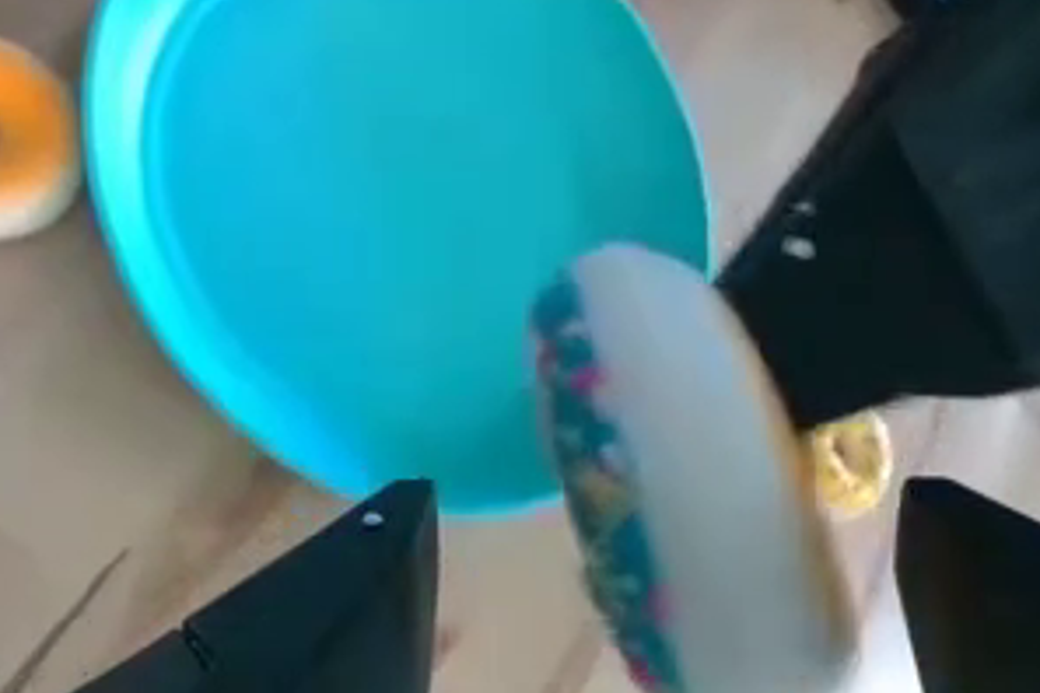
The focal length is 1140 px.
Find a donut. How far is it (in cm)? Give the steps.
Pixel: (677, 530)
Endpoints: (570, 521), (806, 452)
Apparent size = sqrt((806 - 570)**2 + (521 - 452)**2) = 246 px
Actual size ~ 2.1 cm
Depth = focal length * actual size / apparent size = 1140 * 2.1 / 246 = 9.7 cm
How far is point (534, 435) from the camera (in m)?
0.340
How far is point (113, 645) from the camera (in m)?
0.266
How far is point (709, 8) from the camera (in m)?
0.448
